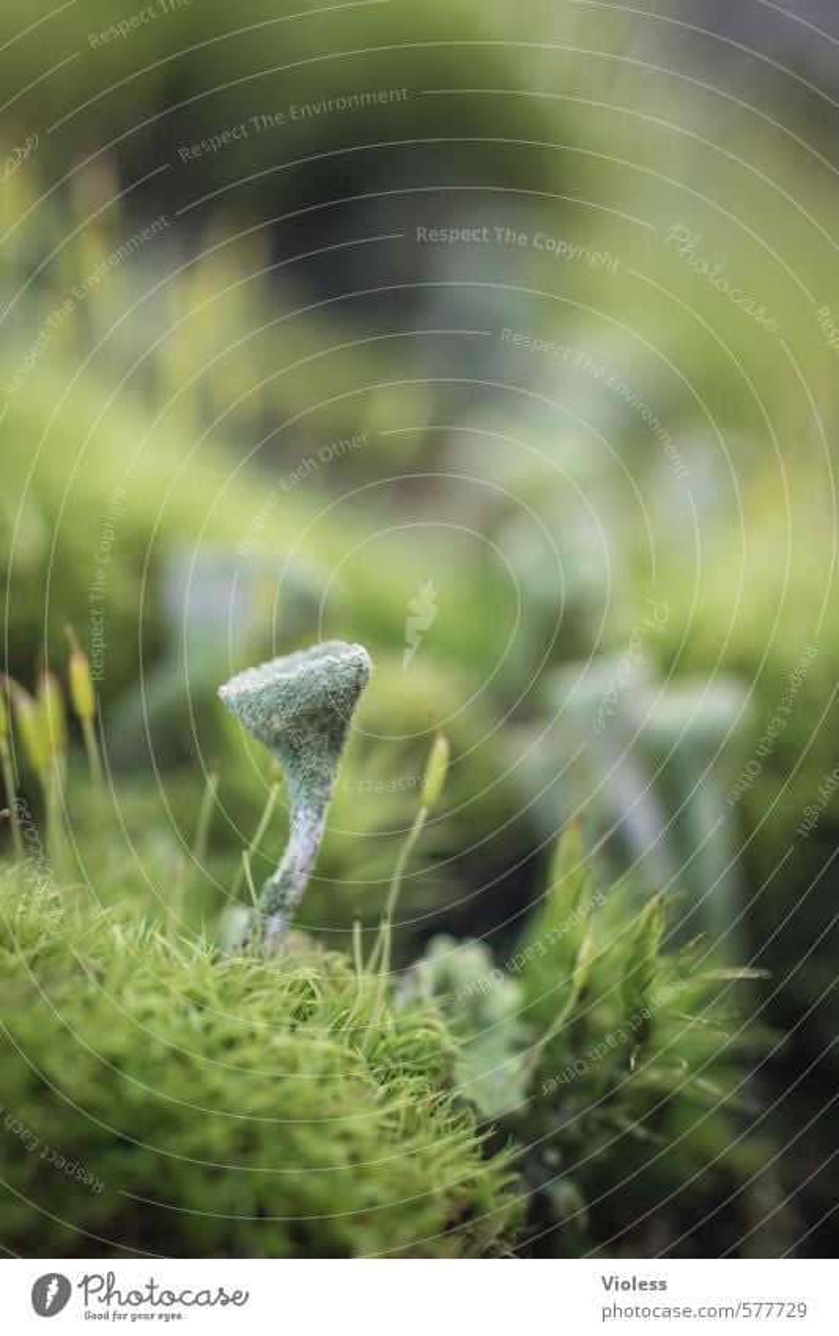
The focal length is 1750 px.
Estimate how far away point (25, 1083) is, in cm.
8.0
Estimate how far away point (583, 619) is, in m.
0.127
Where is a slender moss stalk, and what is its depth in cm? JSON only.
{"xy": [84, 704], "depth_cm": 9.1}
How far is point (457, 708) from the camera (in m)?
0.126
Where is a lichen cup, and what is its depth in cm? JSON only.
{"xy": [301, 751], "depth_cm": 8.8}
